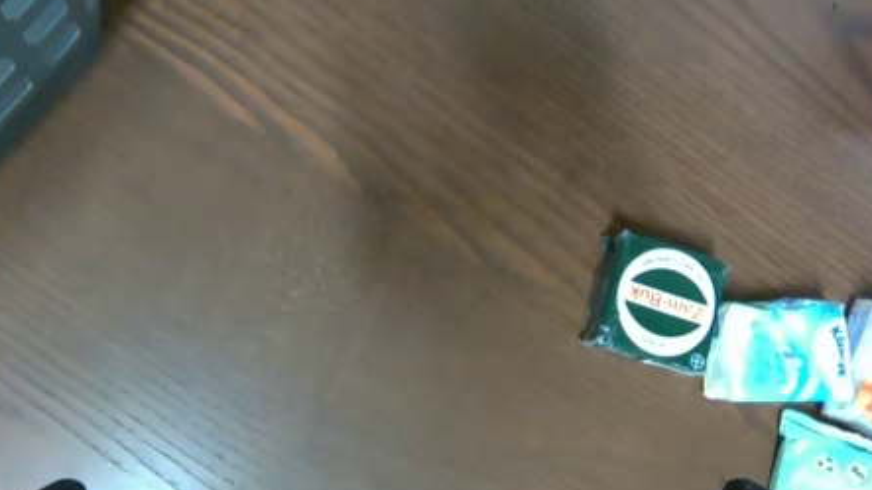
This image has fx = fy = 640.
Numbering the items starting from the image's right edge, which gets number 1, the green packet located at <656, 294> or the teal packet located at <839, 477>?
Options: the green packet | the teal packet
the teal packet
If this image were displayed normally, would the green packet located at <656, 294> show up on the left or right half?
Options: left | right
right
In a vertically flipped version of this photo, is the teal packet located at <839, 477> on the right or left?
Options: right | left
right
Sorting the teal packet located at <839, 477> and the green packet located at <656, 294> by pixel row counted from the top, largest first, which ends up first in the list: the green packet located at <656, 294> or the teal packet located at <839, 477>?
Options: the green packet | the teal packet
the teal packet
